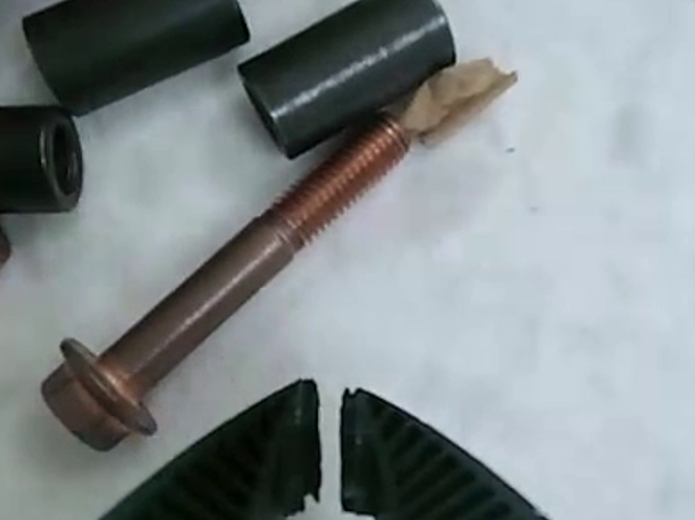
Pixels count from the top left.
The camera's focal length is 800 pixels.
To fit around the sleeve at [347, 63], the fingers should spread 1.8 cm.
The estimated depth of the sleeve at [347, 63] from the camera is 13.6 cm.
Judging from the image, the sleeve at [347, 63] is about 3.6 cm long.
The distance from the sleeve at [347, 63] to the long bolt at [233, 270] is 4.0 cm.
